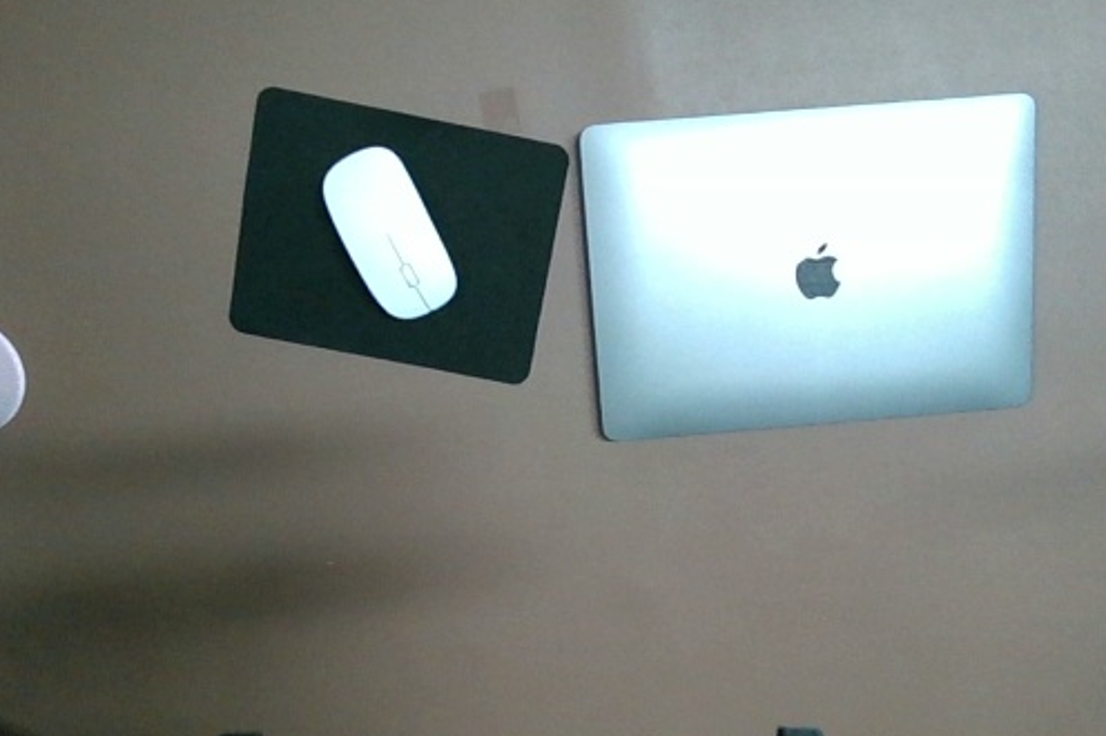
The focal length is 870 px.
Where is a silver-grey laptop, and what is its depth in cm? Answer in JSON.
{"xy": [823, 266], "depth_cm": 58.2}
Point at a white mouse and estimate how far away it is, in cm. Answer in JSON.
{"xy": [382, 221], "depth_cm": 55.3}
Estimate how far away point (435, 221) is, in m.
0.575
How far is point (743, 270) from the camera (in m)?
0.581
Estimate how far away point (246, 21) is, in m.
0.549
